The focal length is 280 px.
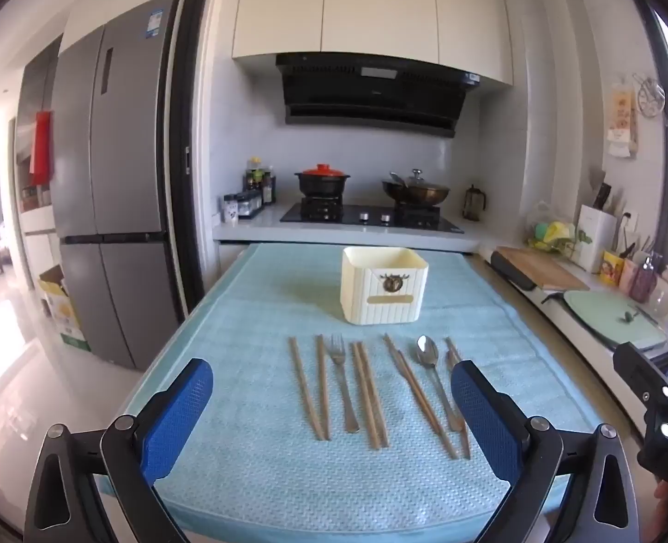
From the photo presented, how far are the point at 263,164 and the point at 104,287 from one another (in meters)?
1.041

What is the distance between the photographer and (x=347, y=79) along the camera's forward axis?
42.81 inches

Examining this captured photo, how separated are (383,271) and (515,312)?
0.394 m

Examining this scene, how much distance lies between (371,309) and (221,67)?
1.040 meters

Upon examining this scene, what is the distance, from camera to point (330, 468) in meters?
0.271

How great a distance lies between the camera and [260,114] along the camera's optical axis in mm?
1328

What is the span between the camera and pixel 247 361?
0.442m

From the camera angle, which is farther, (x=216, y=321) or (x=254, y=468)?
(x=216, y=321)

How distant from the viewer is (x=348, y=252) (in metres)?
0.610

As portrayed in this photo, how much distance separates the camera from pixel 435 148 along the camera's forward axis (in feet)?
4.529

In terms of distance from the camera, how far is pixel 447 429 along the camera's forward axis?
32.3 cm

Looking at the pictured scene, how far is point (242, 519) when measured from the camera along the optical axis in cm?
19.8

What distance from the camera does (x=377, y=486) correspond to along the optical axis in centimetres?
24.5

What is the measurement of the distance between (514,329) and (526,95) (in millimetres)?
1005

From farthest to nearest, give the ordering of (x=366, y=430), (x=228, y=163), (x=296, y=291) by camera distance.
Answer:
(x=228, y=163) → (x=296, y=291) → (x=366, y=430)

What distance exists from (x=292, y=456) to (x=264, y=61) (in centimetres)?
138.0

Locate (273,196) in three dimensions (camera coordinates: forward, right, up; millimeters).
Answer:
(1448, -317, 394)

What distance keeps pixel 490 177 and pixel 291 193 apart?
3.477 feet

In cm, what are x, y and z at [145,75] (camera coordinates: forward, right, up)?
(69.7, -69.8, 74.4)

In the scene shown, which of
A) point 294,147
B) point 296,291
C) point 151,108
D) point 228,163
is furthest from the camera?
point 294,147

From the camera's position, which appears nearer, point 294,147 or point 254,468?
point 254,468

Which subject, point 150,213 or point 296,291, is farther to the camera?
point 150,213

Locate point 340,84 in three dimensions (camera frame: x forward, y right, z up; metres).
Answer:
(1.111, 0.032, 0.859)
